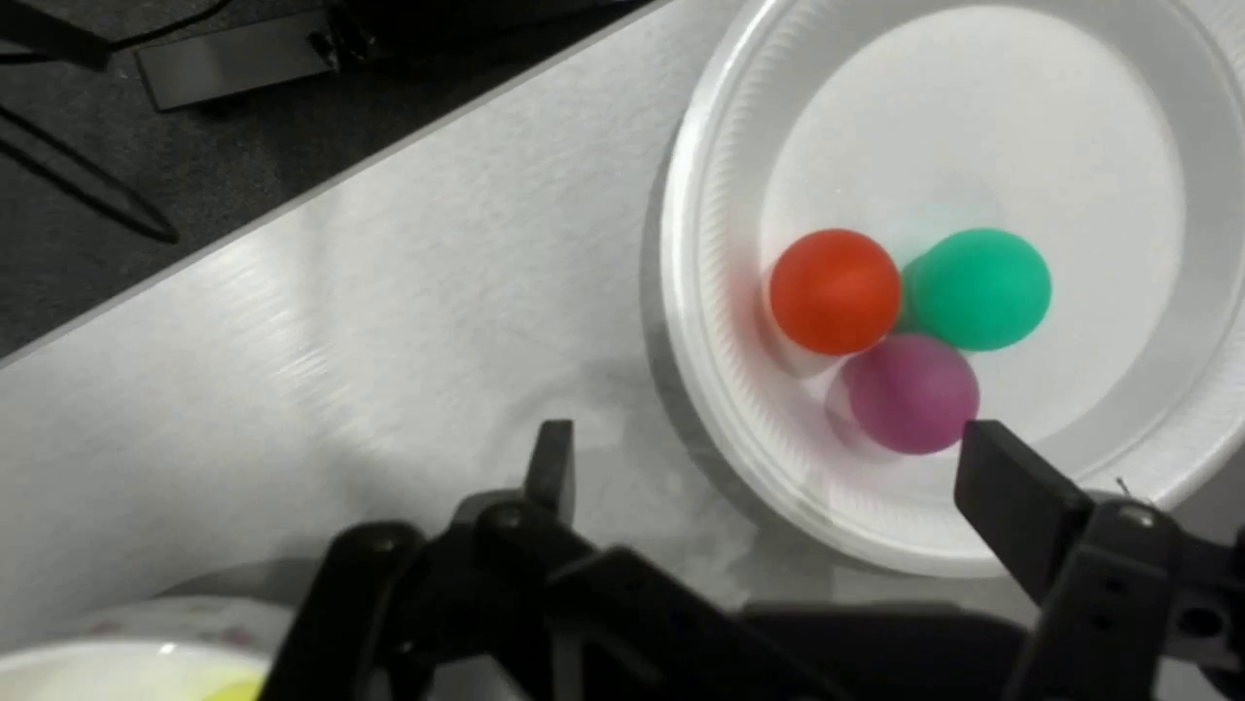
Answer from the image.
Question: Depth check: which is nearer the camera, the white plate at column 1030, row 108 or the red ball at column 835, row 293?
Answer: red ball

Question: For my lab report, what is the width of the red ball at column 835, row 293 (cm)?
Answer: 3.7

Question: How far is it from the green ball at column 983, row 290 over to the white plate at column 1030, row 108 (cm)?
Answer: 7.6

